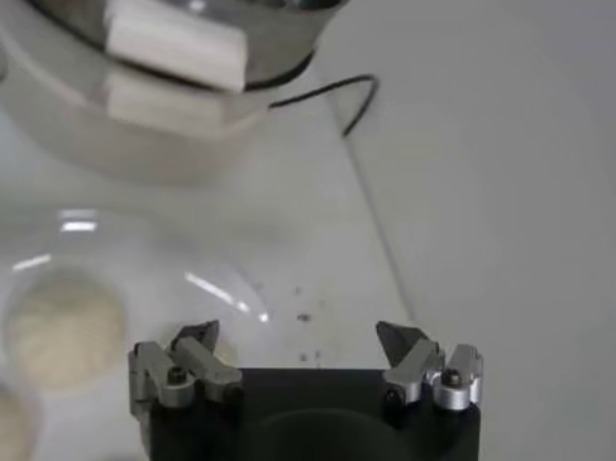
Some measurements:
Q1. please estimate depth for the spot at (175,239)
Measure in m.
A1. 0.370 meters

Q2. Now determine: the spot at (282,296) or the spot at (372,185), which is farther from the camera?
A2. the spot at (372,185)

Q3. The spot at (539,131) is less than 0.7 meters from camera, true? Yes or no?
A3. yes

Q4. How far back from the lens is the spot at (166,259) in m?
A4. 0.361 meters

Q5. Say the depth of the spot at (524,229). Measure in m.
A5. 0.423 meters

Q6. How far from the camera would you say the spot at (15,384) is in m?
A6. 0.276 meters

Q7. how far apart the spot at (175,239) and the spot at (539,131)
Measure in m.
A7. 0.359 meters

